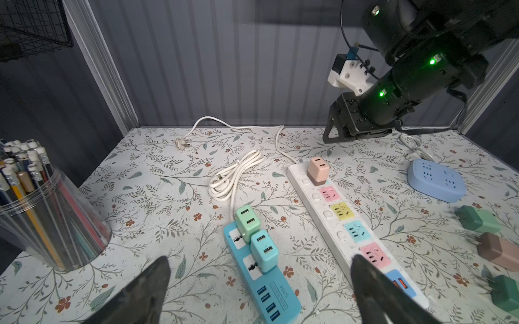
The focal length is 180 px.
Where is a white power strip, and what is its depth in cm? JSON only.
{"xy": [350, 238], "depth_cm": 31.1}
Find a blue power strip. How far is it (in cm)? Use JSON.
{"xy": [276, 301], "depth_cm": 24.3}
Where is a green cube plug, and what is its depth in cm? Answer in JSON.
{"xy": [474, 220], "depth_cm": 34.6}
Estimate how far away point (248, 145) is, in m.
0.55
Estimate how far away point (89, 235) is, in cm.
29.3
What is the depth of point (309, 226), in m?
0.36
